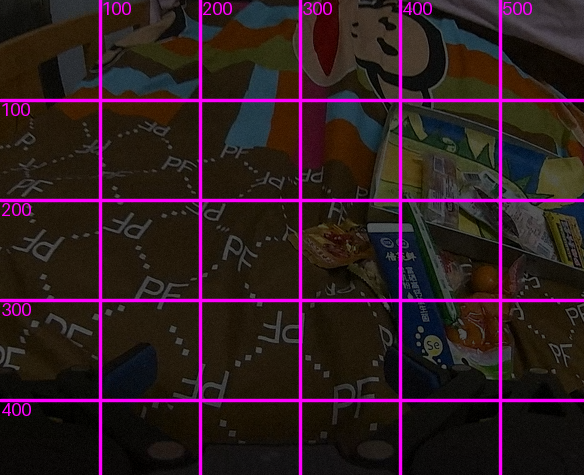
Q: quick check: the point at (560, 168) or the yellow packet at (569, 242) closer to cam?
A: yellow packet at (569, 242)
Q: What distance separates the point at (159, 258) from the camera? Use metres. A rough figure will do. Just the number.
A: 0.25
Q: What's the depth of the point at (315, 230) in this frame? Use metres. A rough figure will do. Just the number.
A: 0.34
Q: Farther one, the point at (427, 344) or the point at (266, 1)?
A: point at (266, 1)
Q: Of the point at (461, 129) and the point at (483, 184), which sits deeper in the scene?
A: point at (461, 129)
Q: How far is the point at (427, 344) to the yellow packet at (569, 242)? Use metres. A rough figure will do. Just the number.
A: 0.28
